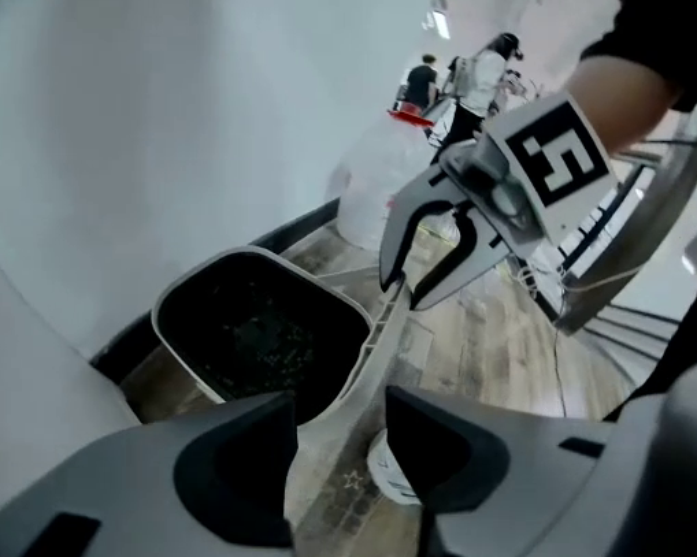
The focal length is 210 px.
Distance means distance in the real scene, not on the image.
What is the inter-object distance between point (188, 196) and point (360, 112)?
627mm

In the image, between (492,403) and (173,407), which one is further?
(492,403)

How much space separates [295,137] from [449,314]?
714mm

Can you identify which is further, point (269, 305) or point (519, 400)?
point (519, 400)

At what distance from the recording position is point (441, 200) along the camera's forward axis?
0.498ft

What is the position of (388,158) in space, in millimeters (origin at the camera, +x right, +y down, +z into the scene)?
(122, -371, 587)

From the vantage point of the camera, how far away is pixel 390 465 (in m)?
0.280

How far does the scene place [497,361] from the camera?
57.4 cm

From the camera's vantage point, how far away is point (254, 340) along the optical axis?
29.0 centimetres

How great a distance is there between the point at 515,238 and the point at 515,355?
0.746 meters

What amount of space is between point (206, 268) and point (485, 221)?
351 mm

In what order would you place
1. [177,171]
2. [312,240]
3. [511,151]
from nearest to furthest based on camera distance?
[511,151], [177,171], [312,240]

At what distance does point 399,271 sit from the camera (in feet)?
0.593

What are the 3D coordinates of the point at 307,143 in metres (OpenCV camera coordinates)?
(-0.109, -0.369, 0.504)

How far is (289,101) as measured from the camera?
371 mm

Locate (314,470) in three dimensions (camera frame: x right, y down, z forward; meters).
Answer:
(-0.060, 0.346, 0.286)

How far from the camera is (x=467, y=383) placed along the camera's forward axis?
19.47 inches

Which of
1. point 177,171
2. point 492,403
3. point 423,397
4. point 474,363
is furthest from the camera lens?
point 474,363

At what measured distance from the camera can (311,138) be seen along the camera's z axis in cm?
50.8

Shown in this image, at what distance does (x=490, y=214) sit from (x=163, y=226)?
17.94 inches

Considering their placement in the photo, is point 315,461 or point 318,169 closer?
point 315,461

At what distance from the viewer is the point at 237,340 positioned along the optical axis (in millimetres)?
282

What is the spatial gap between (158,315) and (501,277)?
1340mm
